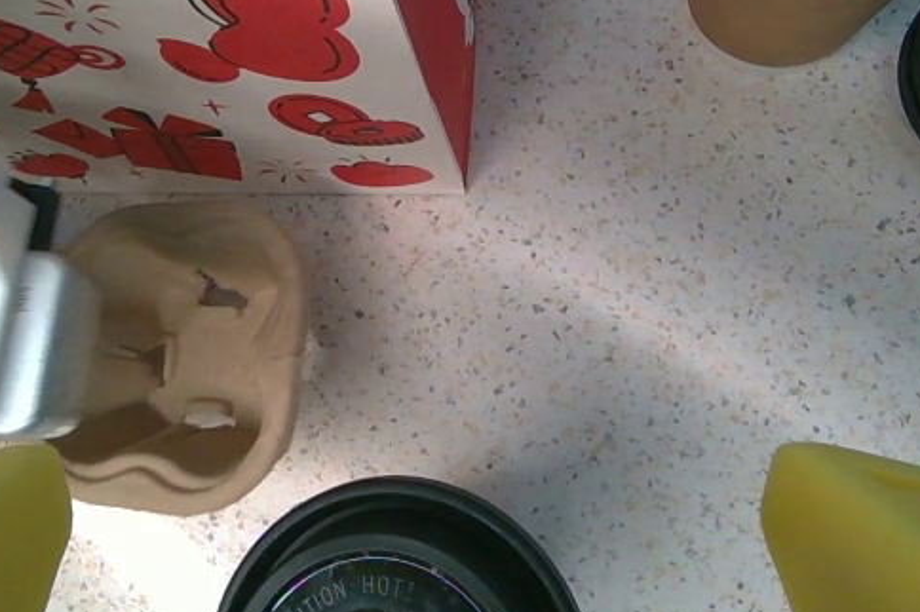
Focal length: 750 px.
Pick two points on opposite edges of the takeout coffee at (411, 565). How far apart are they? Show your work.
Real size ≈ 7.3 cm
Edge pixels: (240, 565), (554, 565)
Size in pixels = 554 − 240 = 314 px
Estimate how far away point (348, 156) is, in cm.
27.9
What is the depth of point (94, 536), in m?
0.299
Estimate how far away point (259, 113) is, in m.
0.245
